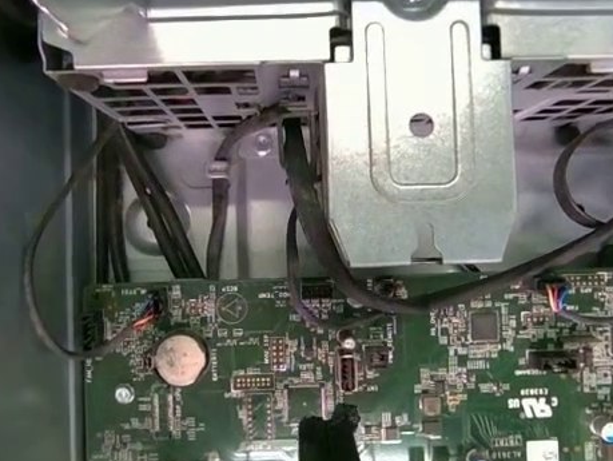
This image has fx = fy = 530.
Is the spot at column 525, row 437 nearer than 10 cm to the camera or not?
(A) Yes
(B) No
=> (B) No
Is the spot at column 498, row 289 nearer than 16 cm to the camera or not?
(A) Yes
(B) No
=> (B) No
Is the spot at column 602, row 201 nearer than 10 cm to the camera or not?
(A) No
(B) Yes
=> (A) No
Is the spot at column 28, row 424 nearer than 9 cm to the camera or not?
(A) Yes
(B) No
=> (B) No
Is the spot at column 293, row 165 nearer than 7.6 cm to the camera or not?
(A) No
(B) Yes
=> (A) No
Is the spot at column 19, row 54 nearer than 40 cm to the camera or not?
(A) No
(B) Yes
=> (B) Yes
